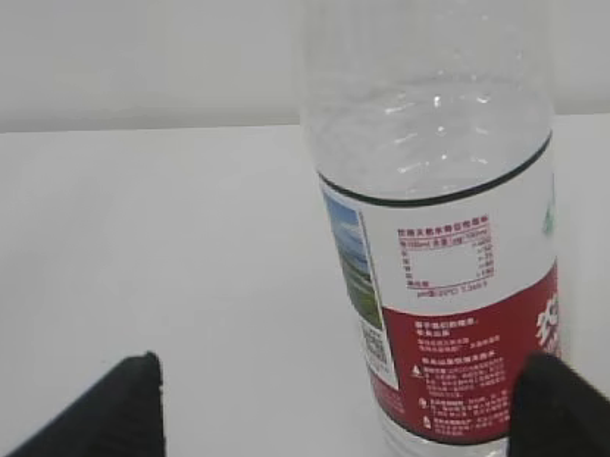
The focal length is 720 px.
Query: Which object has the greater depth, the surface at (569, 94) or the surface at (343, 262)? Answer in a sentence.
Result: Between the surface at (343, 262) and the surface at (569, 94), the one that lies farther from the camera is the surface at (569, 94).
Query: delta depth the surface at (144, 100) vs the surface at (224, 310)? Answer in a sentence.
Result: Seen from the camera, the surface at (144, 100) lies further off than the surface at (224, 310) by about 18.3 centimeters.
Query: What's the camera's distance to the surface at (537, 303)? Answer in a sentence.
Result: The distance between the camera and the surface at (537, 303) comes out to 19.4 centimeters.
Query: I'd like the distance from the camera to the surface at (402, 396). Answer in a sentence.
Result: The surface at (402, 396) lies at roughly 21.5 centimeters from the camera.
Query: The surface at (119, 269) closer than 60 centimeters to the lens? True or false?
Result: true
